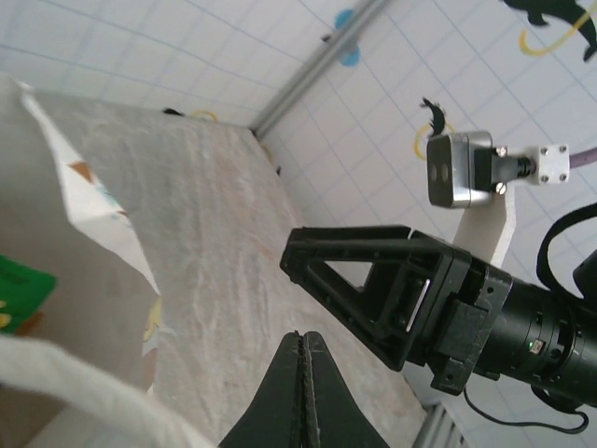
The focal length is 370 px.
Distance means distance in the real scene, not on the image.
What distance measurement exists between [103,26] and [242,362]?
48.3 centimetres

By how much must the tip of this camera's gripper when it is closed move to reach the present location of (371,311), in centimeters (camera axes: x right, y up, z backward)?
(3.7, -1.1, -9.1)

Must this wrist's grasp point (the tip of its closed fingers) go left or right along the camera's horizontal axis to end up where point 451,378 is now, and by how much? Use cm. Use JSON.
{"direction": "right", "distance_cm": 7.1}

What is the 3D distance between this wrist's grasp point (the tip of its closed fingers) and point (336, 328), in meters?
0.574

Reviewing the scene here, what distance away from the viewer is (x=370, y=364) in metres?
0.657

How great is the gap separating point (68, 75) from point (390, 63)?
0.569 metres

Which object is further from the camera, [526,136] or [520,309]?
[526,136]

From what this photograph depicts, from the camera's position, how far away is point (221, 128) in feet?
2.519

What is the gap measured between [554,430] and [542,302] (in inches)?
25.31

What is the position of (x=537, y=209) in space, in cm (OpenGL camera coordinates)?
(41.2, 2.8, -62.1)

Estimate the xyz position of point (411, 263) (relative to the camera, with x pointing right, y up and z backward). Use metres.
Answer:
(0.054, -0.018, -0.173)

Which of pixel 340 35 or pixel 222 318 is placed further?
pixel 340 35

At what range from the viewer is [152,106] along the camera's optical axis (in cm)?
66.0

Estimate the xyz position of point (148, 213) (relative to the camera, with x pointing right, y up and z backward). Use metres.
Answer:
(-0.205, 0.017, -0.502)

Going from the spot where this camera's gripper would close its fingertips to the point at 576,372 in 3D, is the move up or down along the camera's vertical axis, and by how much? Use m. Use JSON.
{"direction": "down", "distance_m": 0.044}

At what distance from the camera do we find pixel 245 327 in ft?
1.661

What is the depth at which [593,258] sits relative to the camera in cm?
18.9

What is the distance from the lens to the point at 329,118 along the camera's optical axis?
2.676 feet

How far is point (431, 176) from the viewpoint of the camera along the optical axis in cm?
20.7

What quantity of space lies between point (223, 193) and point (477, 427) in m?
0.666

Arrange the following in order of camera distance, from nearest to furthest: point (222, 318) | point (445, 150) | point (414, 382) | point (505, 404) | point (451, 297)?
point (451, 297)
point (445, 150)
point (222, 318)
point (505, 404)
point (414, 382)

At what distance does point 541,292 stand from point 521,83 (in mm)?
557

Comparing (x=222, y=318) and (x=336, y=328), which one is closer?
(x=222, y=318)

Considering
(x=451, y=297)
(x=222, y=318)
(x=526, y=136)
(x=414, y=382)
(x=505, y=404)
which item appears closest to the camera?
(x=451, y=297)

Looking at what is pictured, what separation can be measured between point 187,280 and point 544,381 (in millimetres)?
400

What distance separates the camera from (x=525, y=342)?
0.614 ft

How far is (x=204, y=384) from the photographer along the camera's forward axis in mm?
416
